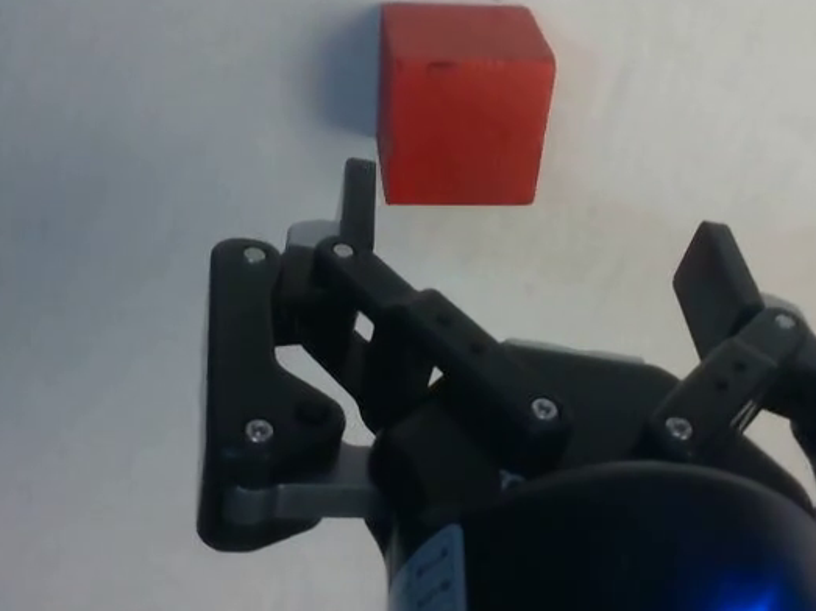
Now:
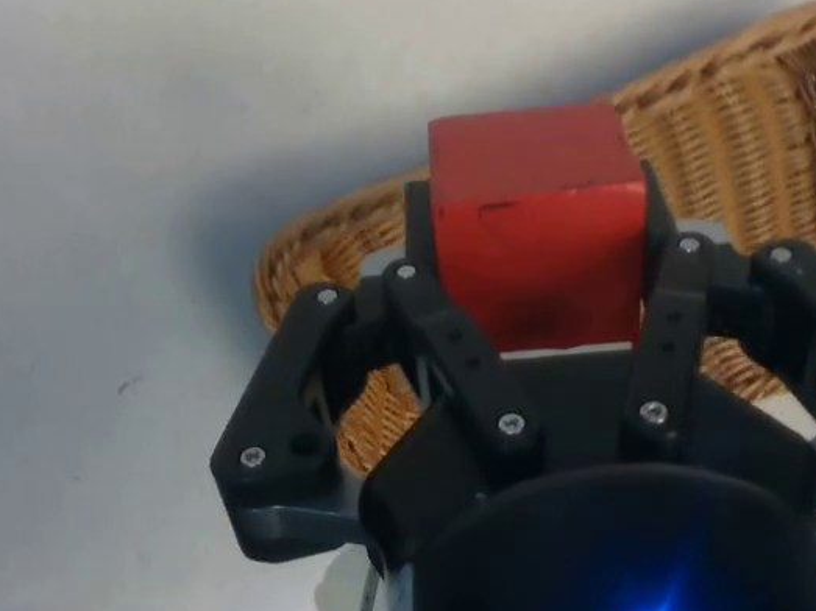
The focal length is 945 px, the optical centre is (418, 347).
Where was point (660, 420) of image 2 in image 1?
moved
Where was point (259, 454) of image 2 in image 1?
moved
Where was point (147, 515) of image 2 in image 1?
out of view
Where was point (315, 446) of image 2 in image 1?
on the gripper
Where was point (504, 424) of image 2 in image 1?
moved
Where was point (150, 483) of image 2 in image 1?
out of view
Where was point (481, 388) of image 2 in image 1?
moved
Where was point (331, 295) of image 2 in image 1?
moved
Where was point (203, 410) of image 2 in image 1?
out of view
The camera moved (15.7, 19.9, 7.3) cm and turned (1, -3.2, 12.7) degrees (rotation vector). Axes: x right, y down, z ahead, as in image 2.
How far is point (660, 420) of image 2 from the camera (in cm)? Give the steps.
In image 1: it moved, so can't triangulate
Estimated depth ~ 13.3 cm
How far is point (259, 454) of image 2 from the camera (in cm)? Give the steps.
In image 1: it moved, so can't triangulate
Estimated depth ~ 14.8 cm
